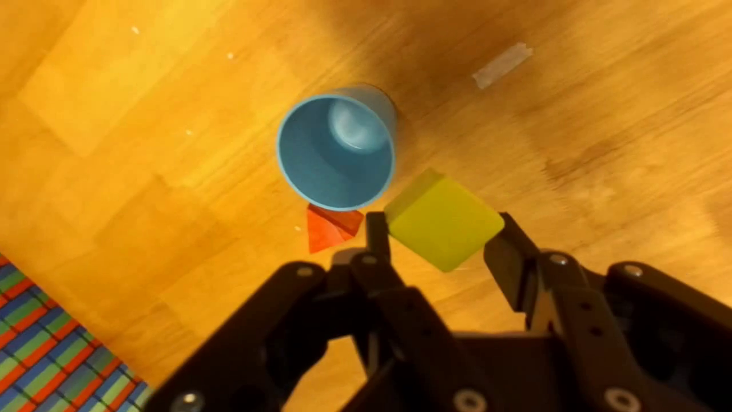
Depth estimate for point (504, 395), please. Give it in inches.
3.1in

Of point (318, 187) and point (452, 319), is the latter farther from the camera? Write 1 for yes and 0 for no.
1

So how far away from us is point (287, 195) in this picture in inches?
15.5in

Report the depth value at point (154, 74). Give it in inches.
14.5in

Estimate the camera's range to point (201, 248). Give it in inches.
17.7in

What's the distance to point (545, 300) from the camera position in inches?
4.2in

